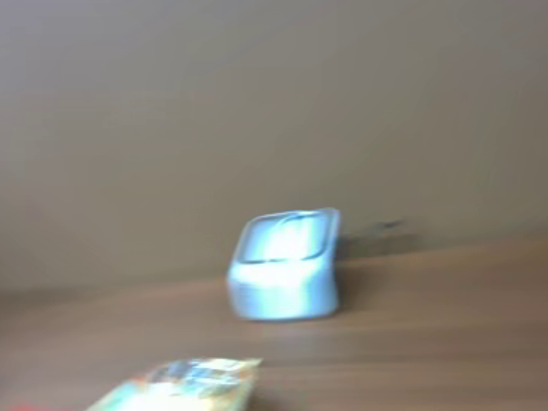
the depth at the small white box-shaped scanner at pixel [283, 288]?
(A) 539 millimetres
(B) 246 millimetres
(A) 539 millimetres
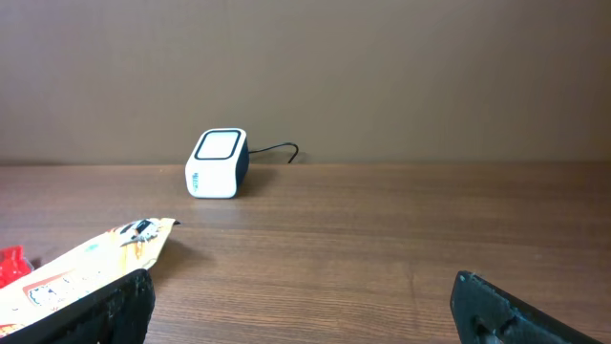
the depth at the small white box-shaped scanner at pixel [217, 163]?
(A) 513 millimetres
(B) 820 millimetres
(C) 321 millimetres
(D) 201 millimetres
(A) 513 millimetres
